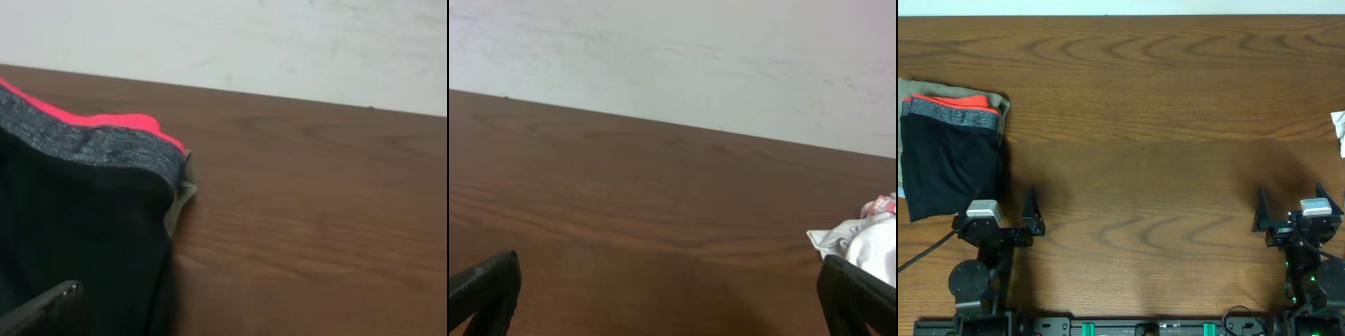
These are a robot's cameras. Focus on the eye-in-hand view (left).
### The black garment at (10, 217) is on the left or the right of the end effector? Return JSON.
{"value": "left"}

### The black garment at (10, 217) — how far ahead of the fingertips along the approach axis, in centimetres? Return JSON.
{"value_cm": 10.3}

